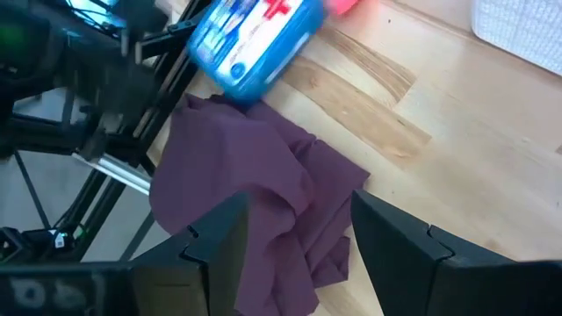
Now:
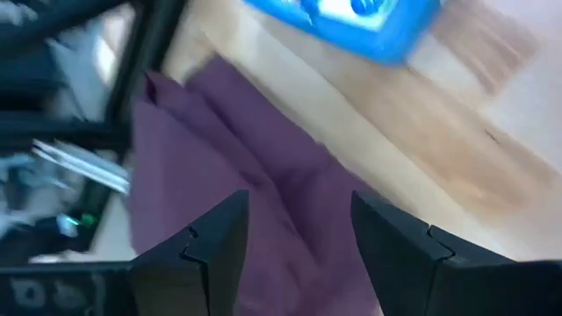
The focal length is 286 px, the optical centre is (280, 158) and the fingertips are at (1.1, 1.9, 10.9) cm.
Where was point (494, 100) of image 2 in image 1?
[399, 103]
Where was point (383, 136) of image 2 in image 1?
[344, 128]
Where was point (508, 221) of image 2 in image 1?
[415, 166]
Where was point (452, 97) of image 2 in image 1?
[378, 102]
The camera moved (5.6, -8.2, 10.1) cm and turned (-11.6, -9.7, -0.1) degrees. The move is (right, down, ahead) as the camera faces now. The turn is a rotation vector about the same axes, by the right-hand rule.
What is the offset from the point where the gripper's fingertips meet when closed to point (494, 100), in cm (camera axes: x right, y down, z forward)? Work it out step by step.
Match in image 1: (399, 103)
Lens distortion: small
Without the rotation = (399, 103) rotated by (11.6, 9.7, 0.1) degrees = (472, 31)
Shift in y = 31 - 100 = -69 px
Pixels from centre = 31 - 158 = -127 px
Depth = (focal length × move down - pixels from centre × move ahead) / shift = (286 × (-8.2) - (-127) × 10.1) / (-69) = (-2345.2 - (-1282.7)) / (-69) = -1062.5 / (-69) = 15.4 cm
Right of the camera ≈ 11.7 cm
Down from the camera ≈ -3.2 cm
Offset = (right, down, depth) - fingertips = (11.7, -3.2, 15.4) - (1.1, 1.9, 10.9) = (10.6, -5.1, 4.5) cm
Between the fingers? no
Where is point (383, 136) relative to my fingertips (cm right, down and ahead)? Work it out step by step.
Match in image 1: (344, 128)
Lens distortion: small
Without the rotation = (344, 128) rotated by (11.6, 9.7, 0.1) degrees = (402, 64)
Shift in y = 64 - 136 = -72 px
Pixels from centre = 64 - 158 = -94 px
Depth = (focal length × move down - pixels from centre × move ahead) / shift = (286 × (-8.2) - (-94) × 10.1) / (-72) = (-2345.2 - (-949.4)) / (-72) = -1395.8 / (-72) = 19.4 cm
Right of the camera = (x - centre x) × depth / focal length = (383 - 280) × 19.4 / 286 = 7.0 cm
Down from the camera = (y - centre y) × depth / focal length = (136 - 158) × 19.4 / 286 = -1.5 cm
Offset = (right, down, depth) - fingertips = (7.0, -1.5, 19.4) - (1.1, 1.9, 10.9) = (5.9, -3.4, 8.5) cm
Between the fingers? no
